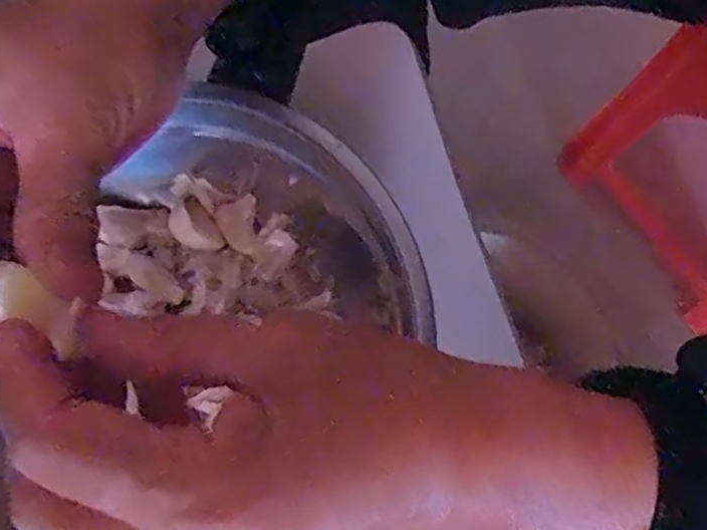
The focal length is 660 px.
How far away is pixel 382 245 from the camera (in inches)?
11.55

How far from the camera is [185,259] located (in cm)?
33.3

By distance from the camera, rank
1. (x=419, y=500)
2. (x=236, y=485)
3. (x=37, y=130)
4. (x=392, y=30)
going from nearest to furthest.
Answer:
(x=236, y=485) → (x=419, y=500) → (x=37, y=130) → (x=392, y=30)

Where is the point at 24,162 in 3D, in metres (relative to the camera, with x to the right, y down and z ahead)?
(-0.093, -0.029, 0.193)

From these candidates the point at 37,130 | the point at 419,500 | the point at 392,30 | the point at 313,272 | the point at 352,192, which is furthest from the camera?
the point at 392,30

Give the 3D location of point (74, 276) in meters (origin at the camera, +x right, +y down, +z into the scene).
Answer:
(-0.077, 0.003, 0.188)

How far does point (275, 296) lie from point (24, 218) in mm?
147

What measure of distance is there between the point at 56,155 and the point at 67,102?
0.016 metres

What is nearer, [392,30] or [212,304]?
[212,304]

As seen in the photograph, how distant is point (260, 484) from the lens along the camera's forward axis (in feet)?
0.474

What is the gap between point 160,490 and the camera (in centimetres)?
14.1

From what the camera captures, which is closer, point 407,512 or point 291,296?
point 407,512

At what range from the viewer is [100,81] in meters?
0.202

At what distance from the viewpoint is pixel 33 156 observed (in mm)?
194

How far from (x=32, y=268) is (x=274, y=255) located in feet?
0.488

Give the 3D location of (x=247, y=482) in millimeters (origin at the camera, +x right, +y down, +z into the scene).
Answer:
(-23, 47, 144)

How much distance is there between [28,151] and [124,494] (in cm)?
10.6

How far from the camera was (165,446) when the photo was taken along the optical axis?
0.481 feet

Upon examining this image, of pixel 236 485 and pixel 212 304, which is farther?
pixel 212 304

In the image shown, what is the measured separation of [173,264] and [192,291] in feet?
0.075

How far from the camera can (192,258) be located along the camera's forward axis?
33.0 cm

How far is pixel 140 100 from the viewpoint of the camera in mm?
209
